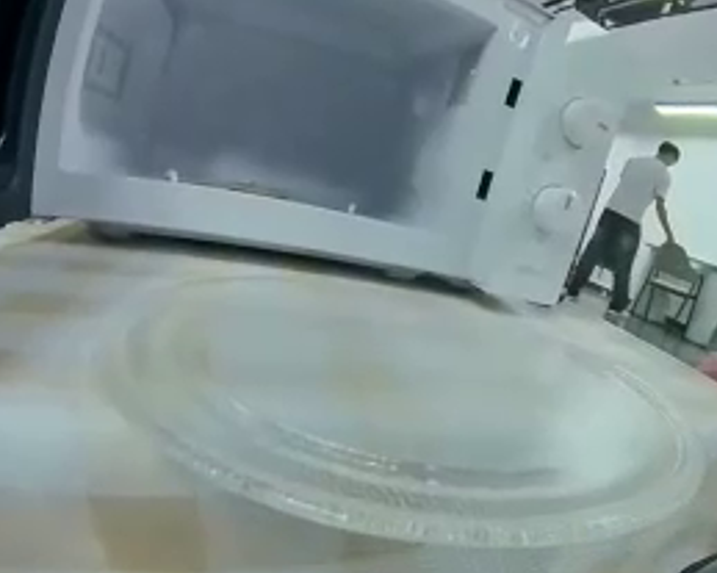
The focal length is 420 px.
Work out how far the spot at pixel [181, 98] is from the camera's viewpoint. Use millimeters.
About 513 millimeters.
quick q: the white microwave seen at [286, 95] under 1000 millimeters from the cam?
Yes.
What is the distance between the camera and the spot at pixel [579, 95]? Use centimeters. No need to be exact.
About 30 centimeters.
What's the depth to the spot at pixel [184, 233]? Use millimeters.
About 318 millimeters.
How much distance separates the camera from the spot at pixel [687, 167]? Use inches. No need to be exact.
About 133 inches.
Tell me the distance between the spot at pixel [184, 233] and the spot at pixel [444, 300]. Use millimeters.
About 207 millimeters.
